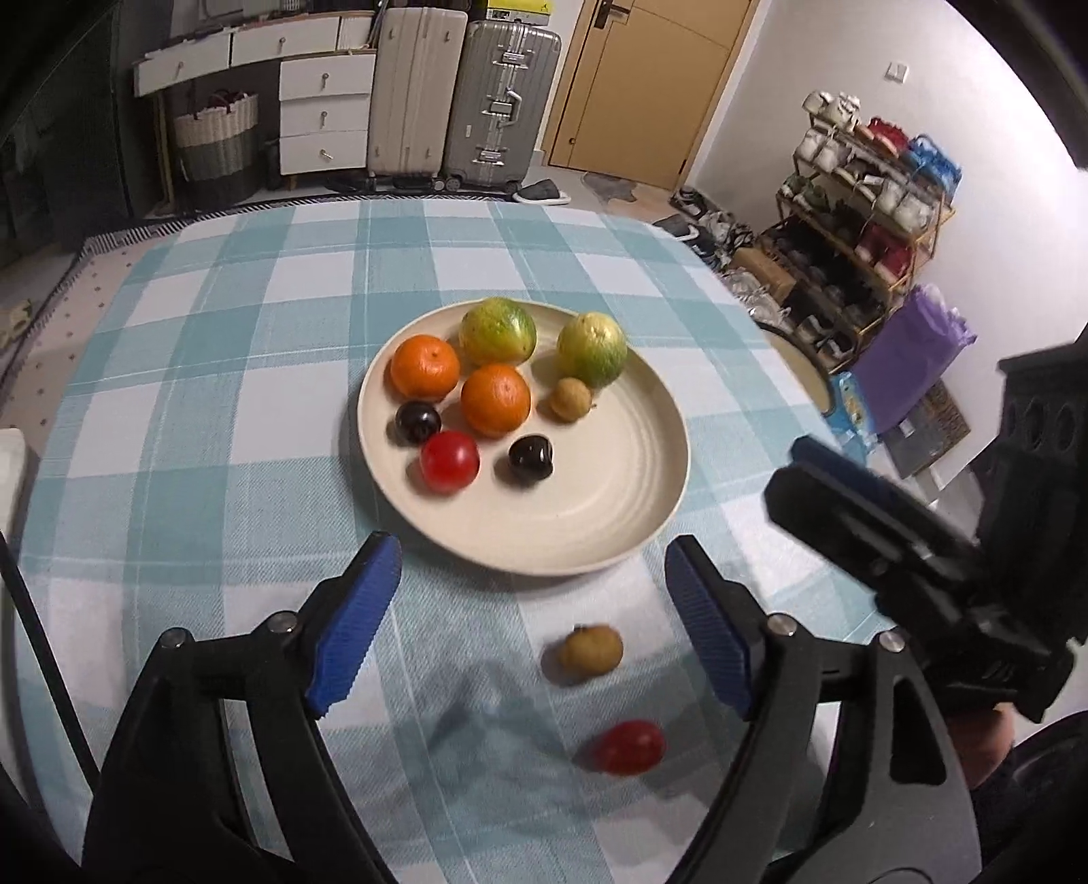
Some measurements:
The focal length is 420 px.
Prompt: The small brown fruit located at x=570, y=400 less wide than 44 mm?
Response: yes

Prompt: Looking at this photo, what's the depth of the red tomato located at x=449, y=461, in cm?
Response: 23 cm.

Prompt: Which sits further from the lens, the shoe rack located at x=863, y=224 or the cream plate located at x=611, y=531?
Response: The shoe rack, it's more distant.

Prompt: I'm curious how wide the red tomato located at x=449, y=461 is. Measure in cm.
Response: It measures about 4 cm.

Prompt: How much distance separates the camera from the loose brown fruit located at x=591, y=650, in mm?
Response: 183 mm from the camera.

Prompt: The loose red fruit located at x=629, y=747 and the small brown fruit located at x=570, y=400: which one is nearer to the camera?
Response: The loose red fruit, it seems.

